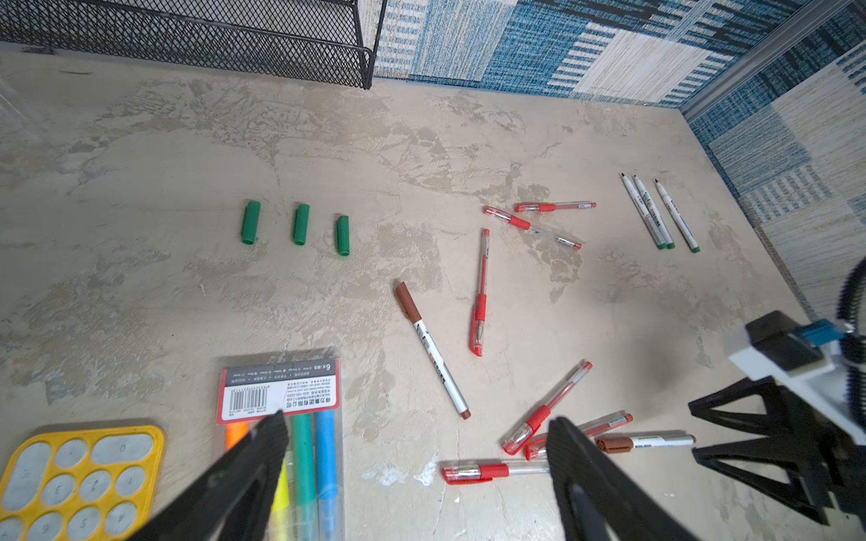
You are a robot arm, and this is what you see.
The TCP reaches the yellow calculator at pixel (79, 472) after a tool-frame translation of 22.8 cm to the left, 12.2 cm down and 6.0 cm forward.
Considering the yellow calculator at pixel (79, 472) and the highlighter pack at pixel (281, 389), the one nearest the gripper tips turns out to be the highlighter pack.
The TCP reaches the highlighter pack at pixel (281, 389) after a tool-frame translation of 11.2 cm to the left, 11.1 cm down and 11.6 cm forward.
